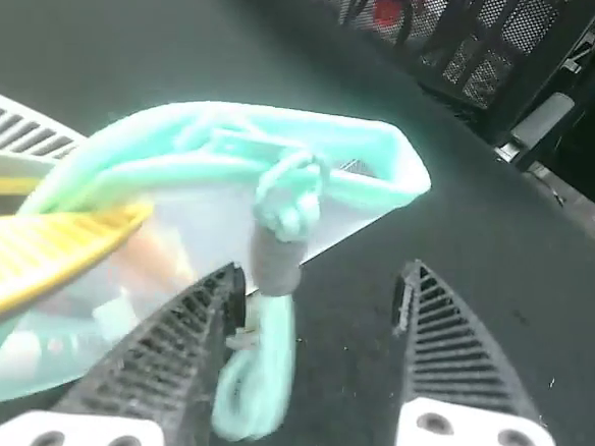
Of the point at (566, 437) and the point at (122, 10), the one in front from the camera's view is the point at (566, 437).
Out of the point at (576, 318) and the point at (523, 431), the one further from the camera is the point at (576, 318).
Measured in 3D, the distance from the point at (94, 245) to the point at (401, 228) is 0.29 metres.
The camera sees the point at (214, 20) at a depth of 0.49 metres.
